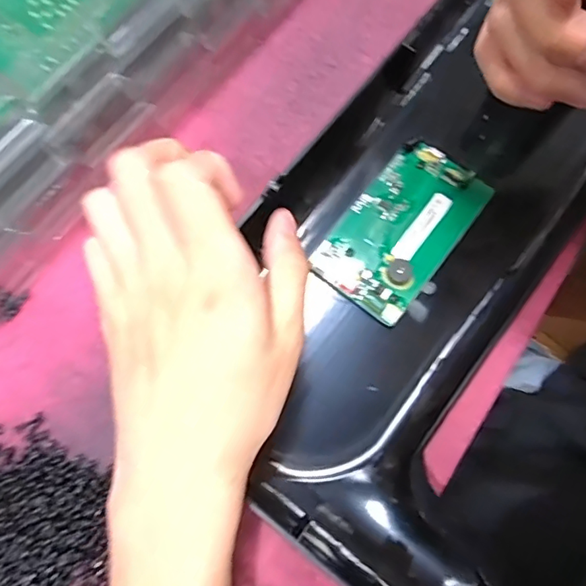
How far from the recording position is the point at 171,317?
0.202m

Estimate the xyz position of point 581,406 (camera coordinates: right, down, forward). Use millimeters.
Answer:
(240, 94, 438)

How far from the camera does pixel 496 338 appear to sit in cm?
30.1

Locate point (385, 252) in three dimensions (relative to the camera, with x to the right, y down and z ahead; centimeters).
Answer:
(5.3, -2.3, 30.4)

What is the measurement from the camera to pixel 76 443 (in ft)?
0.913

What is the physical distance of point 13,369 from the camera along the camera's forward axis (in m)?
0.290

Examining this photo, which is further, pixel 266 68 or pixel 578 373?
pixel 578 373

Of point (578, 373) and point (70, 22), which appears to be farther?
point (578, 373)

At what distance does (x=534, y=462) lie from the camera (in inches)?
16.71

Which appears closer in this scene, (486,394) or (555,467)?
(486,394)

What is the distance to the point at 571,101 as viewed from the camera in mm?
201

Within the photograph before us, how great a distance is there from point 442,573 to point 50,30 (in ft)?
1.102

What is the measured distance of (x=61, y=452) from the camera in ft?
0.903

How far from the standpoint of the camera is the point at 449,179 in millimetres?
316

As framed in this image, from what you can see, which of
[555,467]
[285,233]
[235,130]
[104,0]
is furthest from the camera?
[555,467]

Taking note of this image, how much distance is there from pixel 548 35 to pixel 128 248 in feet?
0.554

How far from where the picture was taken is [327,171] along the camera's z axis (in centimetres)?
31.7

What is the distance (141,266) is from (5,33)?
166 millimetres

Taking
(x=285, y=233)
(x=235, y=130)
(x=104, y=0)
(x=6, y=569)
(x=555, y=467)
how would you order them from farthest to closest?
(x=555, y=467)
(x=235, y=130)
(x=104, y=0)
(x=6, y=569)
(x=285, y=233)

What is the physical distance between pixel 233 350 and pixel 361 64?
0.240 meters

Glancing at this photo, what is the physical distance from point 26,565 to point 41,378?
0.092 m

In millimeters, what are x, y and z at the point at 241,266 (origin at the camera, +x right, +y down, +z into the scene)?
(-20, -10, 199)

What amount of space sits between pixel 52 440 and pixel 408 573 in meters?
0.194
